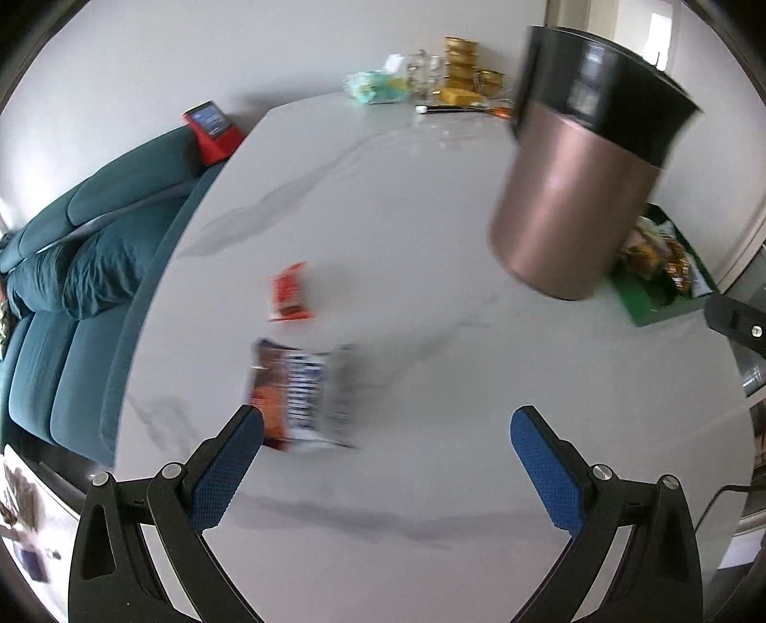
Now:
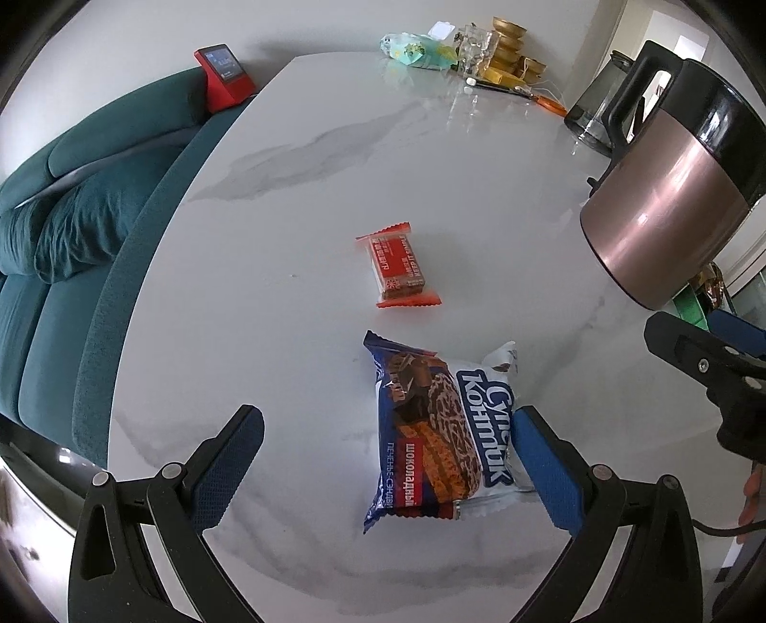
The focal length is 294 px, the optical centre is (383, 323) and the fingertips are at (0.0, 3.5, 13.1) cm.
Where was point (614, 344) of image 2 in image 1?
[493, 337]
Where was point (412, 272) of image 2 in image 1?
[293, 297]
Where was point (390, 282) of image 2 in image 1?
[280, 305]
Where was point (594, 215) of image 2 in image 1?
[500, 217]
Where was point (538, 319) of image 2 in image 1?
[406, 321]
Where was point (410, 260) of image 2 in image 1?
[293, 289]
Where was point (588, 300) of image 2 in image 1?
[476, 300]
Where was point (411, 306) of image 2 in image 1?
[291, 320]
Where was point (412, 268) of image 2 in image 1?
[293, 294]
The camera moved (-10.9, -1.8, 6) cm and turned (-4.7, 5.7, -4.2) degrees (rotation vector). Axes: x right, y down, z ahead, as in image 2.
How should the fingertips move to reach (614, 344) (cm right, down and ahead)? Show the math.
In image 1: (493, 337)
Lens distortion: too large to triangulate
Estimated depth ≈ 18.0 cm
Right of the camera ≈ 18.3 cm
Down from the camera ≈ 1.7 cm
From the fingertips = (right, down, depth) - fingertips = (18.3, 1.7, 18.0) - (0.0, 3.5, 13.1) = (18.3, -1.8, 4.9) cm
Is that point where the fingertips would close? no
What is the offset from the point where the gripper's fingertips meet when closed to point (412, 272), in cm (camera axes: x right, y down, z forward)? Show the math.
In image 1: (293, 297)
Lens distortion: small
With the camera's turn undone = (293, 297) rotated by (4.7, -5.7, 4.2) degrees = (262, 263)
Shift in x = 262 - 412 = -150 px
Pixels from centre = 262 - 383 = -121 px
Depth = (focal length * move right - pixels from centre * move ahead) / shift = (294 * (-10.9) - (-121) * 6) / (-150) = (-3204.6 - (-726)) / (-150) = -2478.6 / (-150) = 16.5 cm
Right of the camera = (x - centre x) * depth / focal length = (412 - 383) * 16.5 / 294 = 1.6 cm
Down from the camera = (y - centre y) * depth / focal length = (272 - 323) * 16.5 / 294 = -2.9 cm
From the fingertips = (right, down, depth) - fingertips = (1.6, -2.9, 16.5) - (0.0, 3.5, 13.1) = (1.6, -6.4, 3.4) cm
Is that point where the fingertips would close? no
